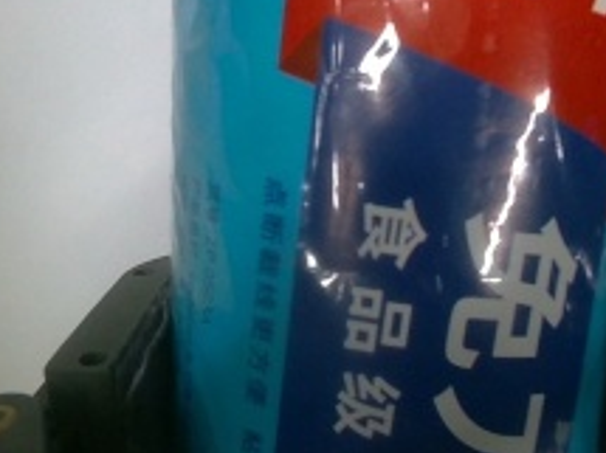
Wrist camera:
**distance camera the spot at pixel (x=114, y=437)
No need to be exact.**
7 cm.

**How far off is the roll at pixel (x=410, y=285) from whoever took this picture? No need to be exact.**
6 cm.

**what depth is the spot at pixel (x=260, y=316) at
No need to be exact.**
6 cm.

